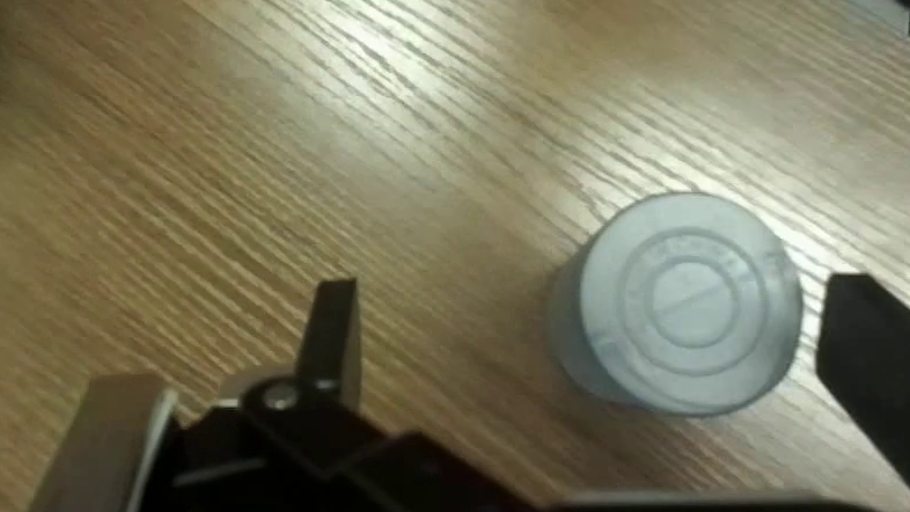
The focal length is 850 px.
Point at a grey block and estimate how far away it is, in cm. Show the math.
Pixel: (690, 304)
Opposite edges: (656, 410), (702, 192)
Span in pixels = √((702 - 656)² + (410 - 192)²) = 223 px
Real span ≈ 4.5 cm
Depth = focal length × real span / span in pixels = 850 × 4.5 / 223 = 17.2 cm
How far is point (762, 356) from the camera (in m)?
0.167
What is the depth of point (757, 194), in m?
0.242
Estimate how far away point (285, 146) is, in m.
0.251
